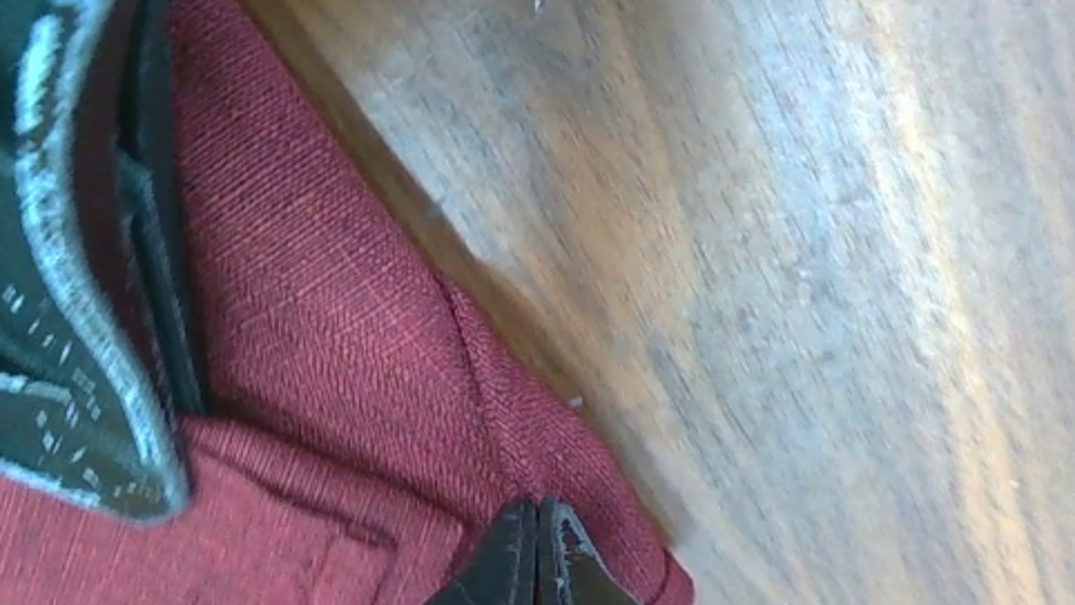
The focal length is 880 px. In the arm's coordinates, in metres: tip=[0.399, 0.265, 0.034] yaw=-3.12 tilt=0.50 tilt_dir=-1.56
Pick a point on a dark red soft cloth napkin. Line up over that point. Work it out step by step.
Dark red soft cloth napkin: at (378, 431)
Going straight down, the gripper lands at: (538, 472)
Gap right in the picture: about -0.028 m
Gap up in the picture: about 0.013 m
Picture right, in the arm's axes = (cos(yaw), sin(yaw)) = (cos(-3.12), sin(-3.12)) = (-1.000, -0.022)
Picture up, in the arm's axes = (-sin(yaw), cos(yaw)) = (0.022, -1.000)
Move = gap right * picture right + gap up * picture up = -0.028 * (-1.000, -0.022) + 0.013 * (0.022, -1.000) = (0.028, -0.012) m
Target = tip + move = (0.399, 0.265) + (0.028, -0.012) = (0.427, 0.253) m
Length of the move = sqrt(0.028^2 + (-0.012)^2) = 0.030 m
Lined up before moving (within 0.02 m)? 0.030 >= 0.02, so no
